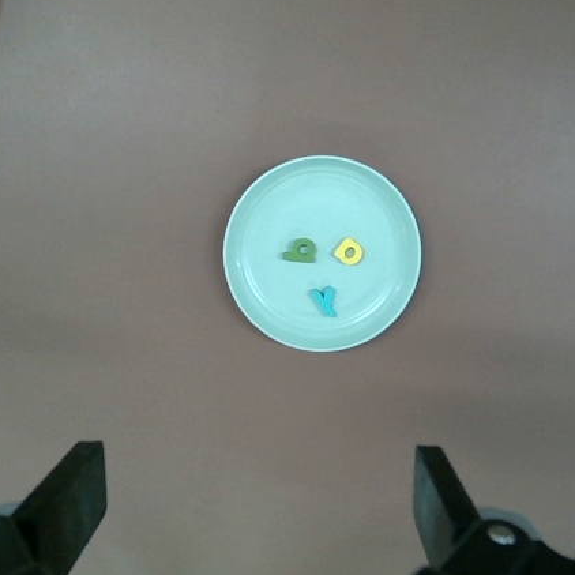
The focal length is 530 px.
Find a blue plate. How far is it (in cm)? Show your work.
Location: (333, 303)
Edge pixels: (224, 253), (420, 253)
Span in the image = 420 - 224 = 196 px
Real span ≈ 19.7 cm
Distance = focal length × real span / span in the image = 530 × 19.7 / 196 = 53.3 cm
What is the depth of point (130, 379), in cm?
58.5
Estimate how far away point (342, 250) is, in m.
0.545
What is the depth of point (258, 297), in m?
0.555
